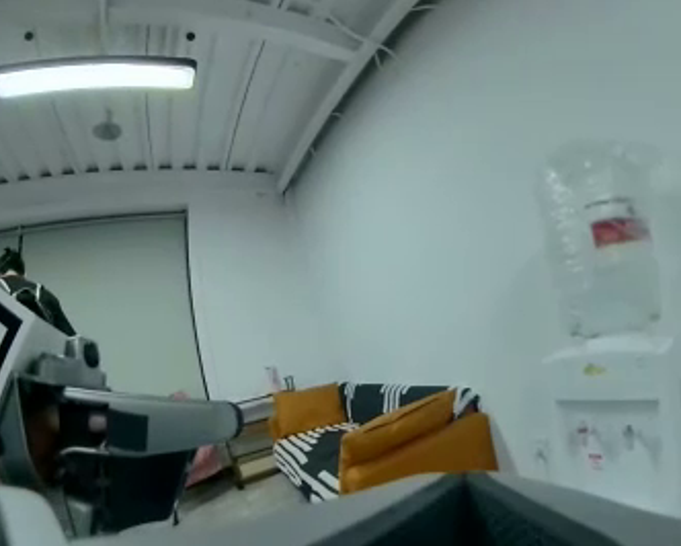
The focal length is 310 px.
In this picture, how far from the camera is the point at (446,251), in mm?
1305
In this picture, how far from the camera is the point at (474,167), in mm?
1122
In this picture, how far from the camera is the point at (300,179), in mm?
3065
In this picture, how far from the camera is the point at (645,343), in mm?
363
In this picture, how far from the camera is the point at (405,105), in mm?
1522
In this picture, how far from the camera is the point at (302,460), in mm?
1555
